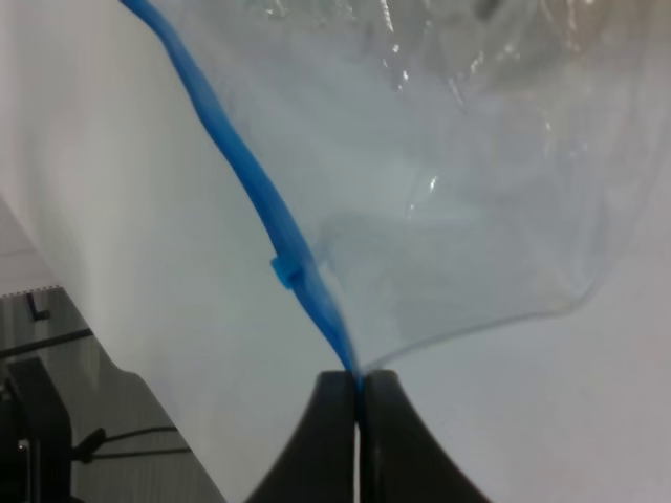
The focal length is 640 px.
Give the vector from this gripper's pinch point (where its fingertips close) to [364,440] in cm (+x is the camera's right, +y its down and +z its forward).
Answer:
(0.2, -0.1, -2.4)

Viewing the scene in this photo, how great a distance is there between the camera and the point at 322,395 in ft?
0.342

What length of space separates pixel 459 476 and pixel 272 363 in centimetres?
23.1

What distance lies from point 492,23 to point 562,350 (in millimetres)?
99

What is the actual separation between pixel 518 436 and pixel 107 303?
35.2cm

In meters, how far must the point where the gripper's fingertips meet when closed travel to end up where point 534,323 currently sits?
0.097

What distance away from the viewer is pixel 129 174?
39.9 cm

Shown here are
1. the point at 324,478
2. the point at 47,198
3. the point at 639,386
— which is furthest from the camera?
the point at 47,198

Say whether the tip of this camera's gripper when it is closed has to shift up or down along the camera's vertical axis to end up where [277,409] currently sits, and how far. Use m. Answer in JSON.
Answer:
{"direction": "down", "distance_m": 0.046}

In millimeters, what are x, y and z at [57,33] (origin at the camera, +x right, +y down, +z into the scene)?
(-194, -152, 447)

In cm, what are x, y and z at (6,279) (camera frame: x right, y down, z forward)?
(-76.5, 6.3, 149.2)

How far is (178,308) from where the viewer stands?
14.84 inches

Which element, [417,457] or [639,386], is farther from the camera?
[639,386]

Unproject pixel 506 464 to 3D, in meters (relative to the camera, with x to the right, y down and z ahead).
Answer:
(0.056, 0.070, 0.212)

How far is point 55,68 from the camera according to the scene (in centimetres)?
46.1

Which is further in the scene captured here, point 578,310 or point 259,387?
point 259,387

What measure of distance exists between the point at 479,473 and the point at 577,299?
0.244 feet

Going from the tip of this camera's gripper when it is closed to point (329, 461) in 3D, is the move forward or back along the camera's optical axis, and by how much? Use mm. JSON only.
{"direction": "back", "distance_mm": 35}

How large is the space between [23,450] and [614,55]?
520 millimetres

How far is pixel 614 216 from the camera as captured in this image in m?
0.174

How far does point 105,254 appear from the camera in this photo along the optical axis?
1.502 ft

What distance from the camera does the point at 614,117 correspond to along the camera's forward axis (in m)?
0.171

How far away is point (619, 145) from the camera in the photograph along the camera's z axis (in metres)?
0.171

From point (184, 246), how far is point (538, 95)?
229 millimetres

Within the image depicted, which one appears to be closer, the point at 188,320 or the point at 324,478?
the point at 324,478

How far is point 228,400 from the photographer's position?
13.58 inches

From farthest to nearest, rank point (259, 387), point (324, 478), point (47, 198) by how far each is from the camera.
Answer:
1. point (47, 198)
2. point (259, 387)
3. point (324, 478)
